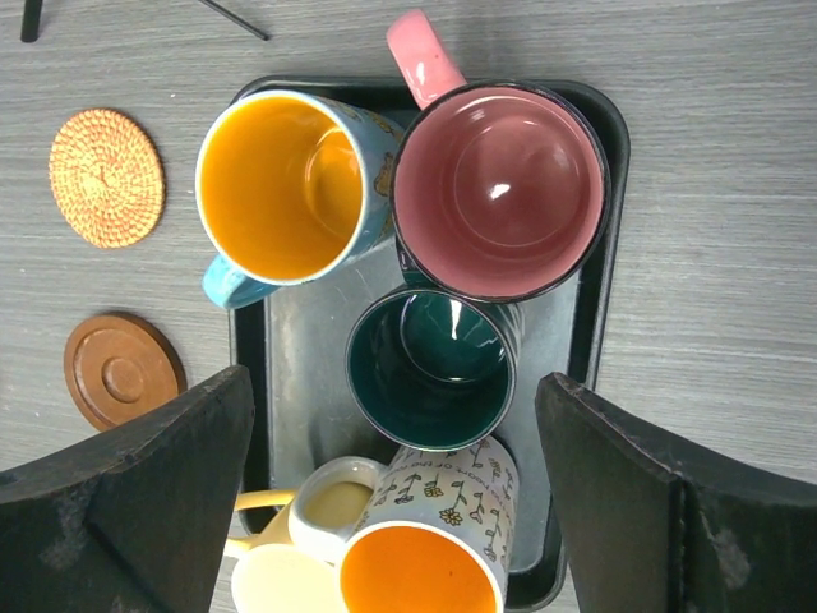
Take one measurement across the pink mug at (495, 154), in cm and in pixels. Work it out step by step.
True size ≈ 8.0 cm
Edge pixels: (398, 158), (602, 150)
Size in pixels = √((602 − 398)² + (158 − 150)²) = 204 px
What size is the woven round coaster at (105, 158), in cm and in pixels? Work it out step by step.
True size ≈ 9.7 cm
Edge pixels: (84, 111), (128, 244)
Size in pixels = √((128 − 84)² + (244 − 111)²) = 140 px
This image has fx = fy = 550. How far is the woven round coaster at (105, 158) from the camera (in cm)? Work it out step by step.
Distance = focal length × true size / size in pixels = 550 × 9.7 / 140 = 38.1 cm
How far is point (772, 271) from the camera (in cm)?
30.3
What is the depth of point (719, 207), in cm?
30.2
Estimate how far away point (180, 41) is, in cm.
36.1
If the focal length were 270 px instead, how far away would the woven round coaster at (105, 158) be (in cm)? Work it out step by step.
Distance = focal length × true size / size in pixels = 270 × 9.7 / 140 = 18.7 cm
